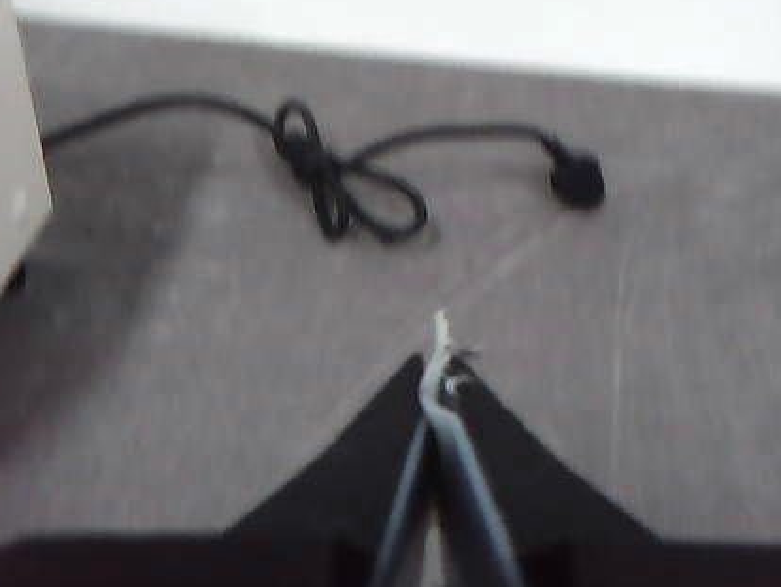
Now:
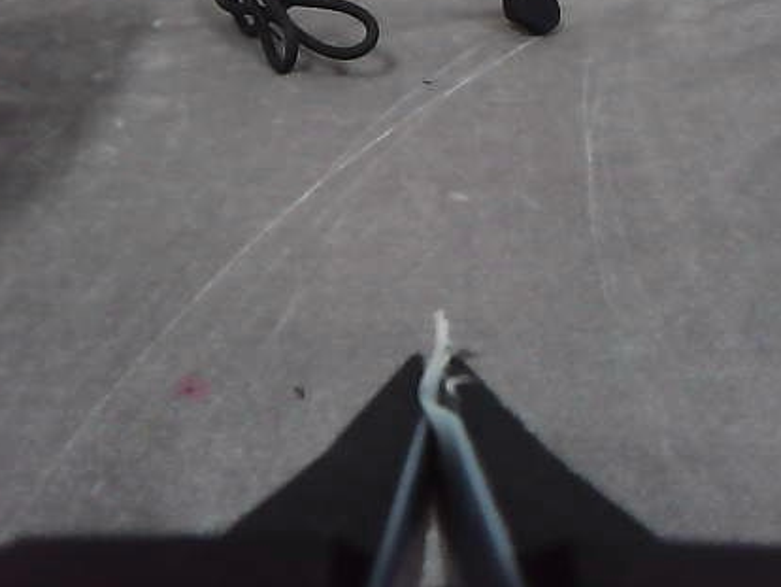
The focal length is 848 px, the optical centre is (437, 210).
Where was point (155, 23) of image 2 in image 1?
[215, 157]
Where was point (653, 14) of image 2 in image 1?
[696, 189]
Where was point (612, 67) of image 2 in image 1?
[649, 259]
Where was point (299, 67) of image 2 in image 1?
[349, 234]
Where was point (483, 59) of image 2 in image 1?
[525, 236]
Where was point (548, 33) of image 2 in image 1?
[590, 207]
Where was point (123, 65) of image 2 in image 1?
[181, 215]
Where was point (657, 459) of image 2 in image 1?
out of view
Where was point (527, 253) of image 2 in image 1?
hidden
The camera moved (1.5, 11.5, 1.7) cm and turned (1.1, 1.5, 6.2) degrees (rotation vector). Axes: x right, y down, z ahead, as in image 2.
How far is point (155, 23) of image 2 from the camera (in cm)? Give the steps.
Same point in image 1: (215, 157)
Lens distortion: small
Corrected for the turn = (215, 157) rotated by (-1.1, -1.5, -6.2) degrees = (188, 199)
Disparity in y = 199 − 23 = 176 px
Pixels from centre = 199 − 210 = -11 px
Depth = (focal length × move down − pixels from centre × move ahead) / disparity = (848 × 11.5 − (-11) × 1.7) / 176 = (9752 − (-18.7)) / 176 = 9770.7 / 176 = 55.5 cm
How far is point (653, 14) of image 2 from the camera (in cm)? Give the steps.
Same point in image 1: (696, 189)
Lens distortion: small
Corrected for the turn = (696, 189) rotated by (-1.1, -1.5, -6.2) degrees = (669, 179)
Disparity in y = 179 − 14 = 165 px
Pixels from centre = 179 − 210 = -31 px
Depth = (focal length × move down − pixels from centre × move ahead) / disparity = (848 × 11.5 − (-31) × 1.7) / 165 = (9752 − (-52.7)) / 165 = 9804.7 / 165 = 59.4 cm
